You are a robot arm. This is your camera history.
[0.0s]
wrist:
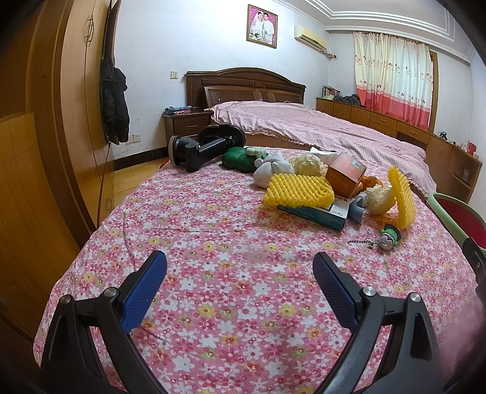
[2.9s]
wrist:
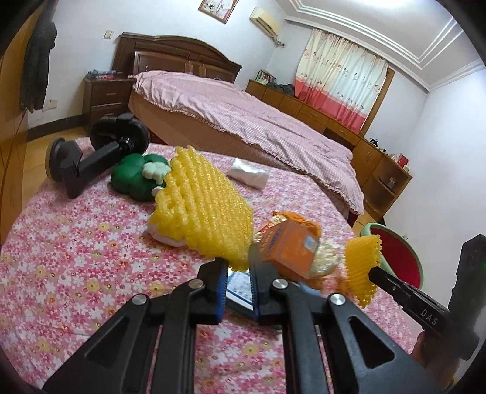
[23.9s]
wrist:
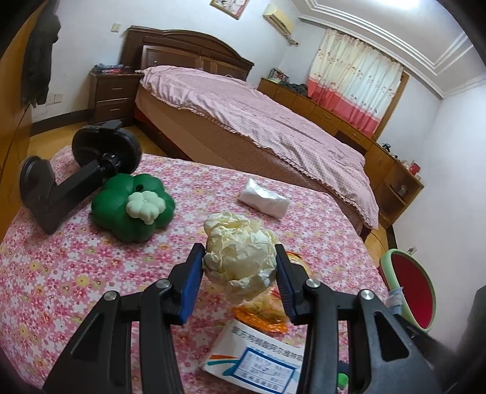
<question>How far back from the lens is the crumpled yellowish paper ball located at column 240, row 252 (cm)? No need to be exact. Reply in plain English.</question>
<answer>Somewhere near 10 cm.</answer>
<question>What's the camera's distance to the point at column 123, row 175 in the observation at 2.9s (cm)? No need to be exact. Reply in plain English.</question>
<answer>20 cm.</answer>
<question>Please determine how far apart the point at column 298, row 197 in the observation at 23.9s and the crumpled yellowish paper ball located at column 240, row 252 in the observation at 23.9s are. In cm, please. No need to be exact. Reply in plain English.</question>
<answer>About 27 cm, straight-line.</answer>
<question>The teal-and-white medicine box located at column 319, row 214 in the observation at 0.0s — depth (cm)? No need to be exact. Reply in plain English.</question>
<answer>Looks like 19 cm.</answer>
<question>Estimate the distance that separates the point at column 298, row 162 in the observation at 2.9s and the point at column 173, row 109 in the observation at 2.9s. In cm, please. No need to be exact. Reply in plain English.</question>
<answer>They're about 86 cm apart.</answer>
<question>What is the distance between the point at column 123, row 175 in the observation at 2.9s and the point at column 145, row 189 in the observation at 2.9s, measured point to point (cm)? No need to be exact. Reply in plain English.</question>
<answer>approx 4 cm</answer>
